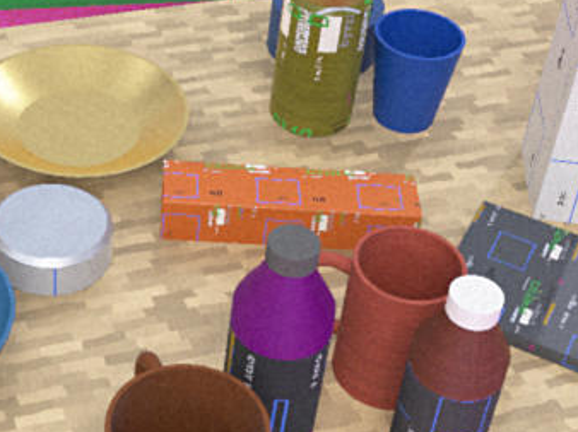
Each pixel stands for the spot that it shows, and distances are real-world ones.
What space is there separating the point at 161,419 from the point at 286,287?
0.115 meters

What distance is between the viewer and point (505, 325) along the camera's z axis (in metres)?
0.941

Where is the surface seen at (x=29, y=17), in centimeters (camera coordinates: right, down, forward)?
(-50.5, -38.7, 263.4)

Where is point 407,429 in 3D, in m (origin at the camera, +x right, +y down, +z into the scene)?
(0.070, 0.126, 0.820)

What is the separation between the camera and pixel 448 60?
105.7 centimetres

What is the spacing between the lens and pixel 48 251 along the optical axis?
0.907 metres

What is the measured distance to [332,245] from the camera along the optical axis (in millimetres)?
991

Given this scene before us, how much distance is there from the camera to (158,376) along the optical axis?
775mm

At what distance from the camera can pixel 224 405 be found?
0.790 meters

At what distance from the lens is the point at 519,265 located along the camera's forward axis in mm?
989

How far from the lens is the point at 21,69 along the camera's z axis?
3.560 feet

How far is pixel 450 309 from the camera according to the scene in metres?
0.769

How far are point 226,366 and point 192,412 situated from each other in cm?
3.5

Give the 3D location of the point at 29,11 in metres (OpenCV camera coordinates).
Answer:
(-0.508, -0.403, 2.652)
